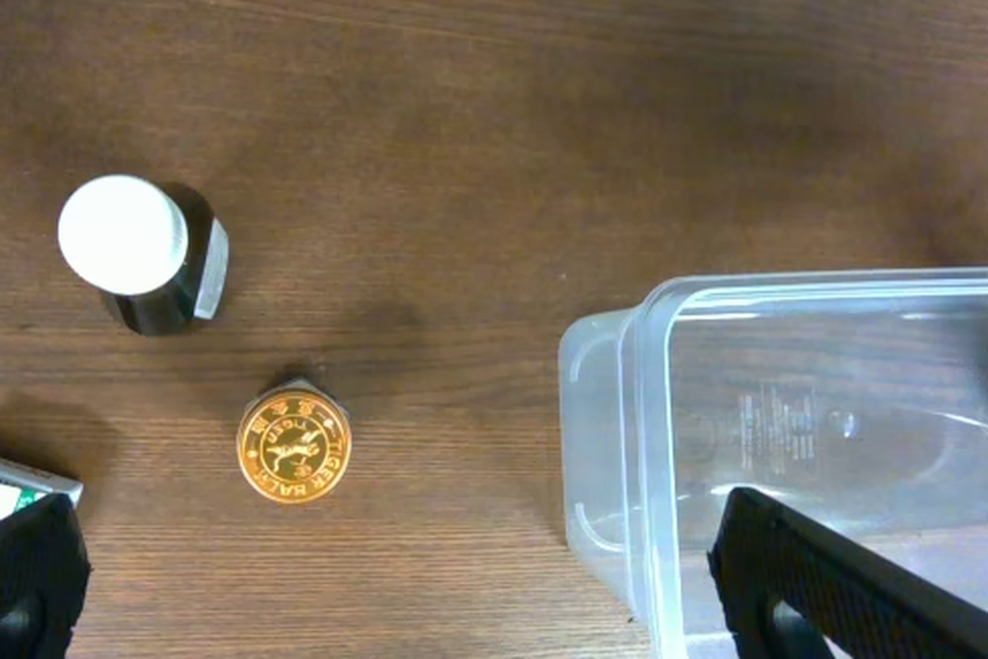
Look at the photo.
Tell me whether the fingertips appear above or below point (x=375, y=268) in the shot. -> The fingertips appear below point (x=375, y=268) in the shot.
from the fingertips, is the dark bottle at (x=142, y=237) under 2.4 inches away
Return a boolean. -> false
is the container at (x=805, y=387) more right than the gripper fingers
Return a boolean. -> true
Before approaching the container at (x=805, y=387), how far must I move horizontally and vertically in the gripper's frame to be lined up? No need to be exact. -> Go 20 centimeters to the right and 11 centimeters down.
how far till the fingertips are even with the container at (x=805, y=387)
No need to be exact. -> Around 20 centimeters to go.
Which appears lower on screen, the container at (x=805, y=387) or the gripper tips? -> In the image, the gripper tips appear lower than the container at (x=805, y=387).
